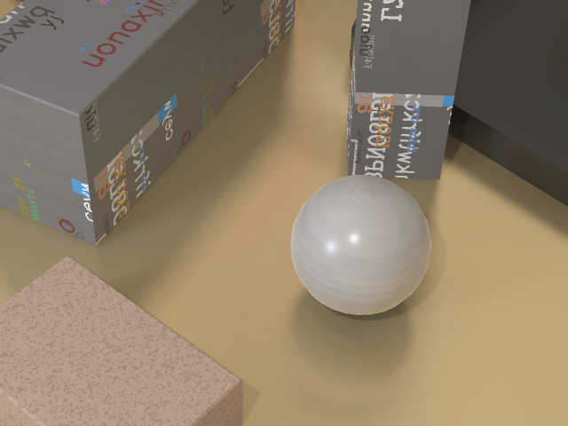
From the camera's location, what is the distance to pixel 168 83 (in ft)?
1.627

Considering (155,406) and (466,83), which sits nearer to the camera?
(155,406)

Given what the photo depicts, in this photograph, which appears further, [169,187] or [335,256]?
[169,187]

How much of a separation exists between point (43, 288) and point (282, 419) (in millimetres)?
105

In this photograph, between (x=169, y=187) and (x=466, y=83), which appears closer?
(x=169, y=187)

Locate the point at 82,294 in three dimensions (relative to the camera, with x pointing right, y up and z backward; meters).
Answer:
(-0.077, -0.031, -0.432)

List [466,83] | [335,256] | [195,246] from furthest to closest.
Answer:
[466,83] → [195,246] → [335,256]

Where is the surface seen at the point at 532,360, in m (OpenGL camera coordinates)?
(0.100, -0.059, -0.452)

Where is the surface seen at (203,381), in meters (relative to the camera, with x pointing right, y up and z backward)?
(-0.029, -0.060, -0.404)

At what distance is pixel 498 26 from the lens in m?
0.609

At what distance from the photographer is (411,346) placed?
0.456m

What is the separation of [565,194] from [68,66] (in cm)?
22.9

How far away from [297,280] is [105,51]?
125mm

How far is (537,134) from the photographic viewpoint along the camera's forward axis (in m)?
0.546

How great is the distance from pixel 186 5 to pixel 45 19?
2.39 inches

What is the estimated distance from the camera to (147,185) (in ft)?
1.685

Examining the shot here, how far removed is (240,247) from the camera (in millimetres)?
492

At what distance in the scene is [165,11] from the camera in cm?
48.7

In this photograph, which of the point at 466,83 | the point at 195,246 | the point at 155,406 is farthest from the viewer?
the point at 466,83

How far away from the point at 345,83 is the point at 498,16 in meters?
0.104

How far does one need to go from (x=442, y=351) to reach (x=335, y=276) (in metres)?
0.058

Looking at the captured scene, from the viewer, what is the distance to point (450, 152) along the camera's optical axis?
540mm

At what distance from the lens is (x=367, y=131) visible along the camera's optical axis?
50.5 centimetres
